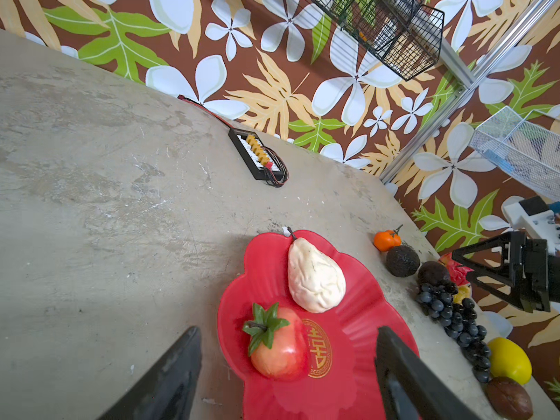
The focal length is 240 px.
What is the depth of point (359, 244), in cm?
50.0
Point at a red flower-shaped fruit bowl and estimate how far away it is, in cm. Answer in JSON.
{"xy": [338, 391], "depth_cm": 25.7}
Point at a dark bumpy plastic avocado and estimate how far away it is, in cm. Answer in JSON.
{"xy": [403, 261], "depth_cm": 45.3}
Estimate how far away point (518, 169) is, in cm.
58.7
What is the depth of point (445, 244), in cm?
76.4
